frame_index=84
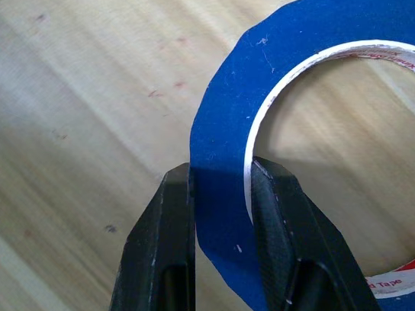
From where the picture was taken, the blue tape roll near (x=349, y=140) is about 4.4in away.
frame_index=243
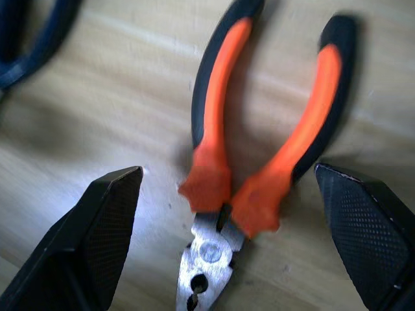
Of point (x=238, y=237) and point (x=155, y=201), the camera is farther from point (x=155, y=201).
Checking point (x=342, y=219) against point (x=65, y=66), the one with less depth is point (x=342, y=219).
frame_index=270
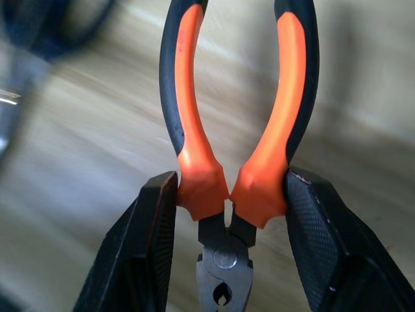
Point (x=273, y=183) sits 3.3in from the camera.
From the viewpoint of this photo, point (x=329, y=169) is 4.9in away.
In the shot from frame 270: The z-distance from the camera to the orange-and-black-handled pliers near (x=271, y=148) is 3.3in.
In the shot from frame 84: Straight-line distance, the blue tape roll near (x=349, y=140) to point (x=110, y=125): 3.5in.
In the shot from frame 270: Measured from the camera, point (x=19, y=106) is 6.4in away.
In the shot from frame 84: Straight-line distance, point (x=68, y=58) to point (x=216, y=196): 3.0in.
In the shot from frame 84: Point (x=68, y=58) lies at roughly 4.3in from the camera.
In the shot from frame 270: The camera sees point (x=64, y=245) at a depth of 6.1in.
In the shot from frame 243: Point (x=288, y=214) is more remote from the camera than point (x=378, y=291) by 1.6in.
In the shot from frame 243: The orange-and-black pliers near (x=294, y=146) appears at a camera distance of 3.8in.
